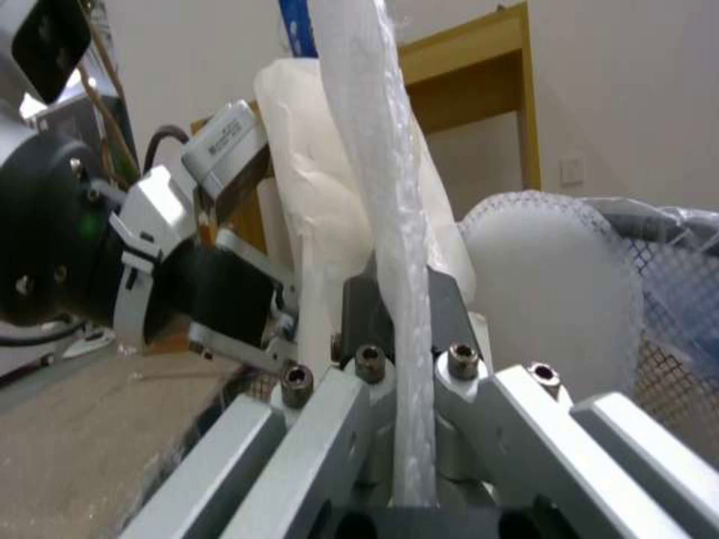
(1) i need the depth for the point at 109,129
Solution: It's 2.40 m away.
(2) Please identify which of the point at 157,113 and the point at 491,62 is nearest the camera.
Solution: The point at 491,62 is closer to the camera.
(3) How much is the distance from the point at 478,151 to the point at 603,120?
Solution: Approximately 0.51 m.
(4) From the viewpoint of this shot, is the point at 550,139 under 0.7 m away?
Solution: No.
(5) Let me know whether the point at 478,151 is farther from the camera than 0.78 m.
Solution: Yes.
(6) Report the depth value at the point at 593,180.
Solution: Looks like 1.58 m.
